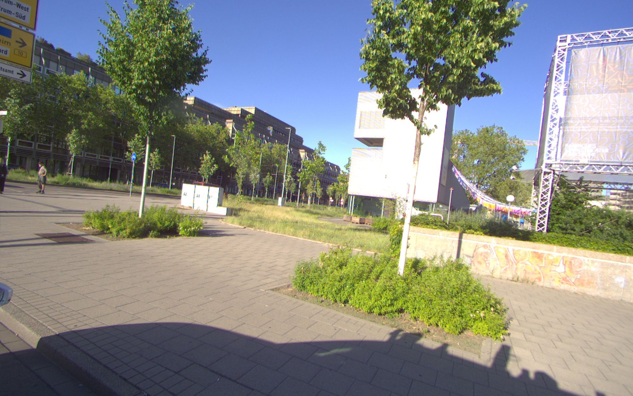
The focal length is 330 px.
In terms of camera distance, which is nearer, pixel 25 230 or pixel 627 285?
pixel 627 285

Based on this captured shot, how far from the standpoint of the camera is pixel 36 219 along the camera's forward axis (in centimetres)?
887

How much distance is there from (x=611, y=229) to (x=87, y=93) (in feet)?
210

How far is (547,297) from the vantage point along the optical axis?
20.8ft

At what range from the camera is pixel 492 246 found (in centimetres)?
795

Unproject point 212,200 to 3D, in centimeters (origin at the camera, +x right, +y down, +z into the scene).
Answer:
(-617, -34, 1894)

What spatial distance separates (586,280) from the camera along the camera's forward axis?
7.07m

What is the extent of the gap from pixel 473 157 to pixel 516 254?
2703 inches

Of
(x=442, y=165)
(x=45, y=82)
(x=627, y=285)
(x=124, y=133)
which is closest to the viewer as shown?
(x=627, y=285)

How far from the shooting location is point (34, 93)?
47610 millimetres

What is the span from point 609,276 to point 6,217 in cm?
1452

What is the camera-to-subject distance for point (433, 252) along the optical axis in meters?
8.64

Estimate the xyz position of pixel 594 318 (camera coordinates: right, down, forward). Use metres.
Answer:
(4.49, 1.74, 5.28)

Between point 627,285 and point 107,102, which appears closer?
point 627,285

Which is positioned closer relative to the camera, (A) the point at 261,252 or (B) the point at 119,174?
(A) the point at 261,252

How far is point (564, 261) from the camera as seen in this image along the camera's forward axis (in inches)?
285

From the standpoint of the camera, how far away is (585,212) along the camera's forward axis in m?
13.1

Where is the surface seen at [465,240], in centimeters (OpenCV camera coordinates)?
(376, 83, 830)

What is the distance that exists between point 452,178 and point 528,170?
85.3 ft

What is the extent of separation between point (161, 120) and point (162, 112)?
208 mm

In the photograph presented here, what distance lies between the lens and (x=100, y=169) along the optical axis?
70336 mm

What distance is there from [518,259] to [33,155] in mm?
69830

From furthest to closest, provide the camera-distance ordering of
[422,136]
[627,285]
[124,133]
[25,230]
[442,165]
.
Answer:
[124,133] > [442,165] > [25,230] > [627,285] > [422,136]
